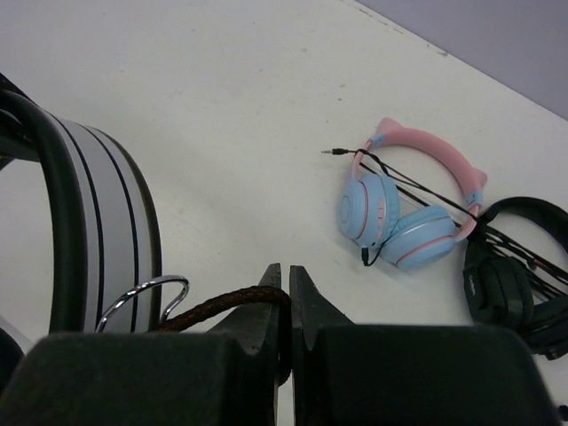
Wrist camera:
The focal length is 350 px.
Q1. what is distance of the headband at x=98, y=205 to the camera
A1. about 106 millimeters

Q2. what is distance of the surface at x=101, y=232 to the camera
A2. about 104 millimeters

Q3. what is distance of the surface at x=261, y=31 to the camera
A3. about 561 millimeters

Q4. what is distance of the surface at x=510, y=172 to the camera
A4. about 504 millimeters

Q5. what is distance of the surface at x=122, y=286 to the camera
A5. about 107 millimeters

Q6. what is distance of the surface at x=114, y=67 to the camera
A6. about 507 millimeters

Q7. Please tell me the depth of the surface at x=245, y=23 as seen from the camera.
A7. about 564 millimeters

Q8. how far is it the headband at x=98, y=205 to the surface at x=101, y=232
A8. about 9 millimeters

